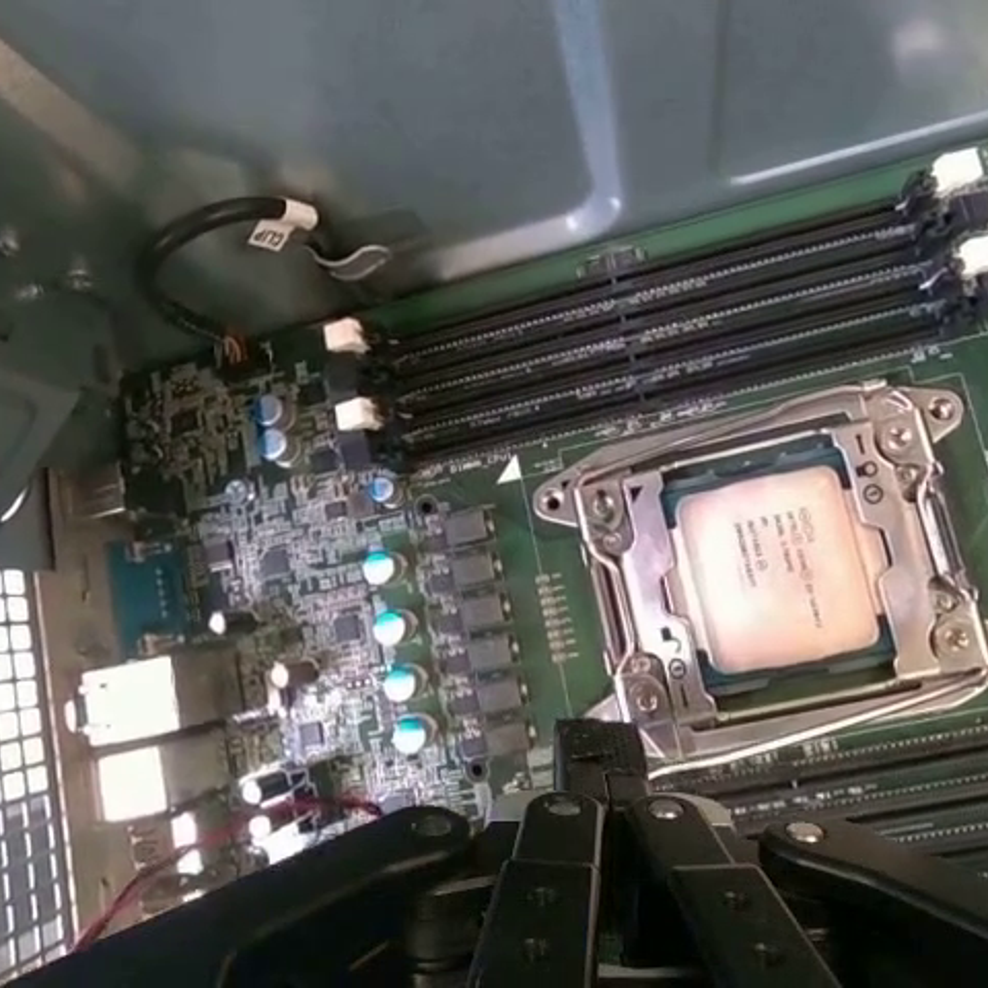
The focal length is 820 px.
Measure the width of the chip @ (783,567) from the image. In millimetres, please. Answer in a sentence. The width across the chip @ (783,567) works out to 45 mm.
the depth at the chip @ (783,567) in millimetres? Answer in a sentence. The camera's distance to the chip @ (783,567) comes out to 183 mm.
